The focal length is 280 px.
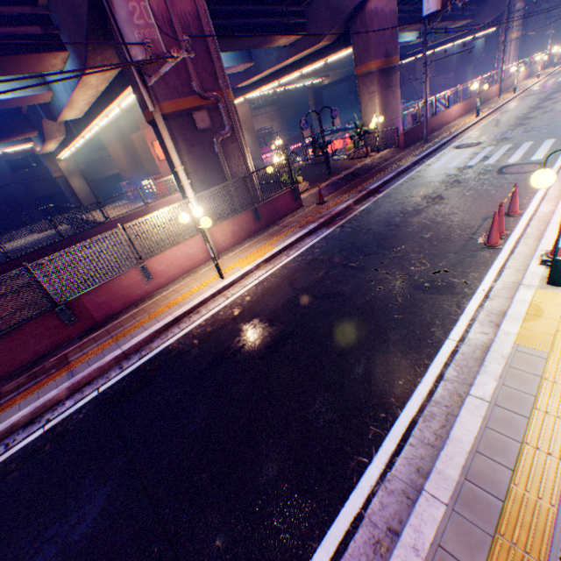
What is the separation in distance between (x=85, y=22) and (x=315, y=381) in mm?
12307

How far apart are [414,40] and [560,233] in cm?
4595

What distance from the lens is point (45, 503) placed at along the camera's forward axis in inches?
161

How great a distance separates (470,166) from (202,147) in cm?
1134

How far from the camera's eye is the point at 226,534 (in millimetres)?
3193

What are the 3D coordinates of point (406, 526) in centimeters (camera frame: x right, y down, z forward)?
(121, 236, 269)

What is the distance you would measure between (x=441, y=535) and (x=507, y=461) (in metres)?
1.05

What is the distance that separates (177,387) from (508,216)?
929 cm

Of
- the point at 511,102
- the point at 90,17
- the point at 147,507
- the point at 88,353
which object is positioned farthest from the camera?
the point at 511,102

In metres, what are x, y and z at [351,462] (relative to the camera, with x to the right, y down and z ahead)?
(0.88, 2.26, 3.49)

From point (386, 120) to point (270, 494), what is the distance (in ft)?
69.9

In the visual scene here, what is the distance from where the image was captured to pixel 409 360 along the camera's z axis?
14.9ft

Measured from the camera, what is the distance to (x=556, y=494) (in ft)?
8.55

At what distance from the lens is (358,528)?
293cm

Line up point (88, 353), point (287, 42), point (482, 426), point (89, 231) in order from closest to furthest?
point (482, 426), point (88, 353), point (89, 231), point (287, 42)

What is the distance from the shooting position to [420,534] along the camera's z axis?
2621 mm

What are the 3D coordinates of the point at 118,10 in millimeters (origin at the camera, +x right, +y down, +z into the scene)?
(-3477, -5796, 6031)

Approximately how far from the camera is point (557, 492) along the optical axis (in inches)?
103

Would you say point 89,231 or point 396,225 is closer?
point 396,225

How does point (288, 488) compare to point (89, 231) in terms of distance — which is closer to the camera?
point (288, 488)

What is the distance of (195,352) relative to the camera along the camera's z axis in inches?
243

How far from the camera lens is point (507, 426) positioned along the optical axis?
3188mm

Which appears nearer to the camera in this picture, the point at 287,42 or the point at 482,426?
the point at 482,426
